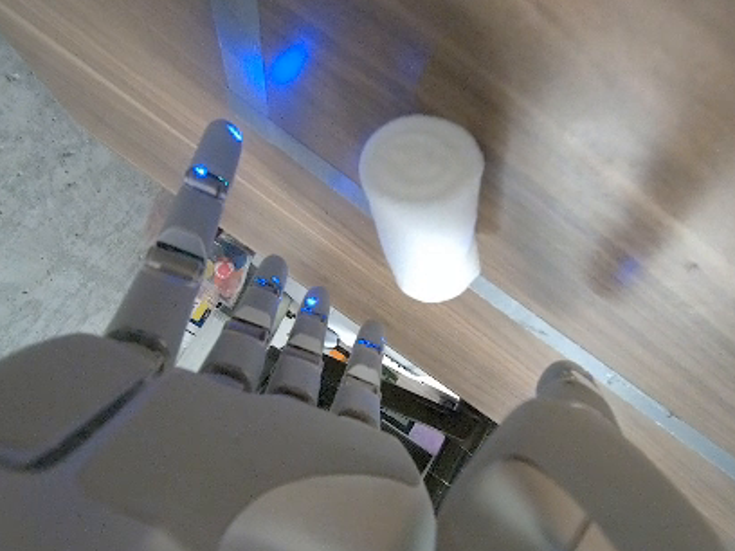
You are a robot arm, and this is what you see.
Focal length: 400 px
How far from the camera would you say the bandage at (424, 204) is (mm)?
108 mm.

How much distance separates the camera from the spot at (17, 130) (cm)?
34.6 cm.

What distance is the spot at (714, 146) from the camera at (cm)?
8.0 cm.

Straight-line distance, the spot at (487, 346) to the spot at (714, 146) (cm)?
18.0 cm.

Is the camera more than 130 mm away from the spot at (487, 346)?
Yes.

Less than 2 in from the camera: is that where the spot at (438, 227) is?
No.

